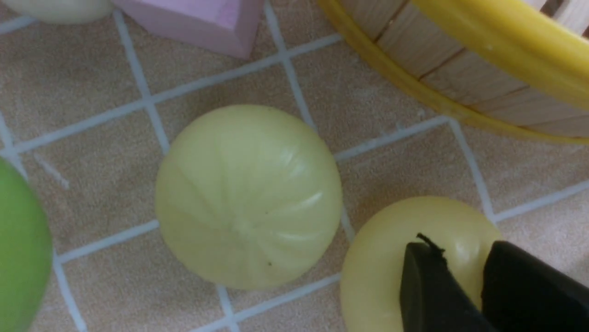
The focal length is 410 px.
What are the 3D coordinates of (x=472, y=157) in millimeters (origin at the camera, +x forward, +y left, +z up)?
(146, -61, 5)

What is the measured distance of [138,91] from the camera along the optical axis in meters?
0.141

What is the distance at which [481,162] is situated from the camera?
146 millimetres

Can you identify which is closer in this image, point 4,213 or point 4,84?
point 4,213

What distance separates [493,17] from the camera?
0.085m

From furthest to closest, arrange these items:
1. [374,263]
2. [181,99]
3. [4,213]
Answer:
[181,99] → [374,263] → [4,213]

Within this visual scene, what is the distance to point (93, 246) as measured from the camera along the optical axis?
14.0 centimetres

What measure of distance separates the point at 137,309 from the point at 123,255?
0.062 feet

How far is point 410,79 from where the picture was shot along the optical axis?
0.441 feet

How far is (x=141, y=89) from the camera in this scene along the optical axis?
141mm

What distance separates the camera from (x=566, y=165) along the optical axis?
147 mm

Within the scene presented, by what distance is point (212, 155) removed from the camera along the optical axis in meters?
0.107

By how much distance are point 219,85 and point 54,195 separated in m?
0.066

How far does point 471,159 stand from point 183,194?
0.323ft

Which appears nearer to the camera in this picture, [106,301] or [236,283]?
[236,283]

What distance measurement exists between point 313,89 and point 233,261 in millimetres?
66

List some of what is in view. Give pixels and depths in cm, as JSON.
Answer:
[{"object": "yellow bun", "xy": [381, 267], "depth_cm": 12.0}]

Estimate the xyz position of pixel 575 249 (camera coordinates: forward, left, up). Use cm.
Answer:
(14.7, -9.8, -2.8)
